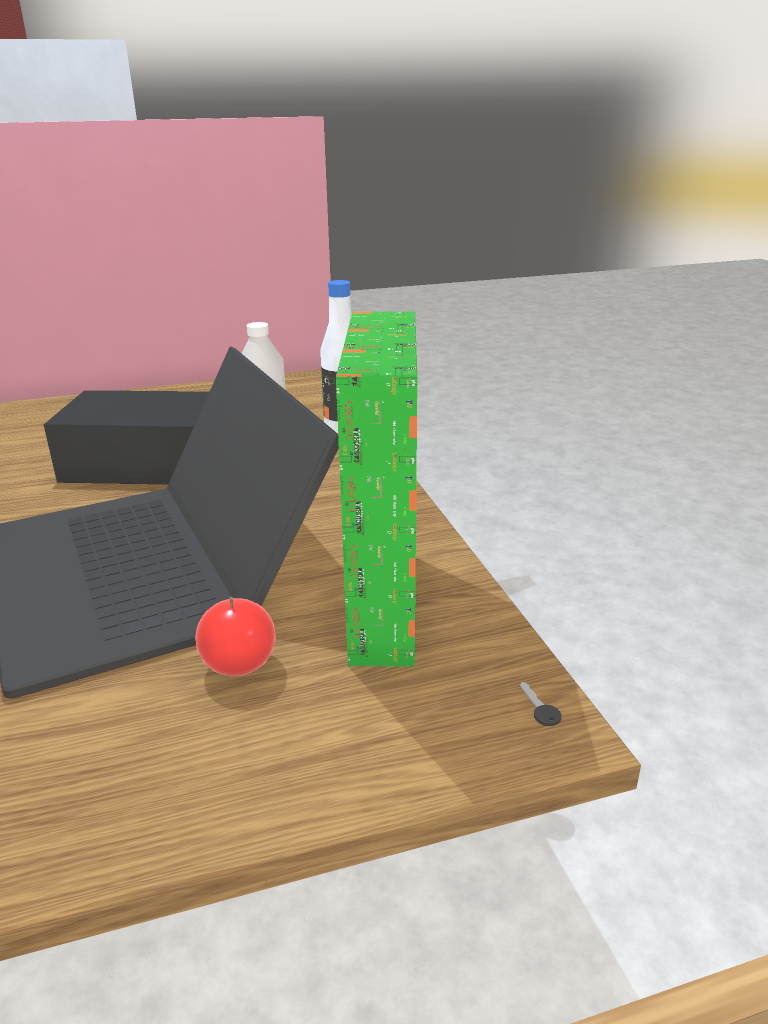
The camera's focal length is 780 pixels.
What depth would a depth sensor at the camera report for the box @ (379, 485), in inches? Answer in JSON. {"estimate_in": 24.4}
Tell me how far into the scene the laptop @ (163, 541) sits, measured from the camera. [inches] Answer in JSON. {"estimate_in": 34.7}
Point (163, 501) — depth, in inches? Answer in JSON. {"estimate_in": 38.3}
